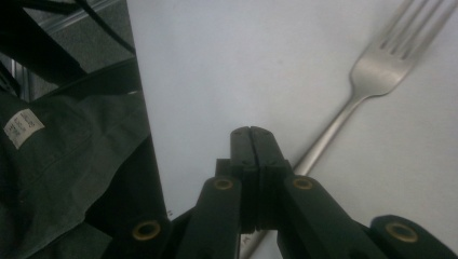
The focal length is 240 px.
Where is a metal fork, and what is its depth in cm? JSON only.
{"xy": [391, 54], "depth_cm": 12.5}
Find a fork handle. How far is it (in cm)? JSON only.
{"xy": [307, 161], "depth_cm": 11.9}
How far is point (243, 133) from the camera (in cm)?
9.9
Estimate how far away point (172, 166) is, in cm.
13.4
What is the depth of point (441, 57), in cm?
11.9
